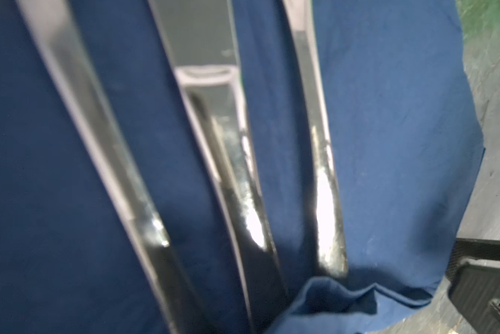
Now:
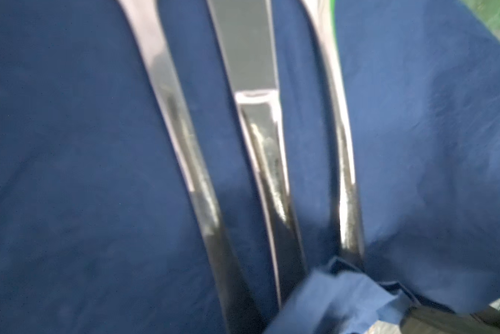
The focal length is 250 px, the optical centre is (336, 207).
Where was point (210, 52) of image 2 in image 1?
[137, 9]
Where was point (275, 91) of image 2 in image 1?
[235, 69]
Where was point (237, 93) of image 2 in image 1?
[179, 70]
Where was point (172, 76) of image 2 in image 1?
[74, 39]
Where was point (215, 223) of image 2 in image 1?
[157, 241]
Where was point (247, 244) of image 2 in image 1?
[205, 263]
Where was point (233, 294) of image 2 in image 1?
[189, 324]
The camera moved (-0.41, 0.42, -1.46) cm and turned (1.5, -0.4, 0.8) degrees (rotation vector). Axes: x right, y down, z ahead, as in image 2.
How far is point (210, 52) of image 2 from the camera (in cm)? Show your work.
Same point in image 1: (137, 9)
Lens distortion: small, but non-square pixels can throw off triangulation
Depth by eye ≈ 5.6 cm
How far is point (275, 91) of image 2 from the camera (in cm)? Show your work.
Same point in image 1: (235, 69)
Lens distortion: small, but non-square pixels can throw off triangulation
Depth by eye ≈ 6.5 cm
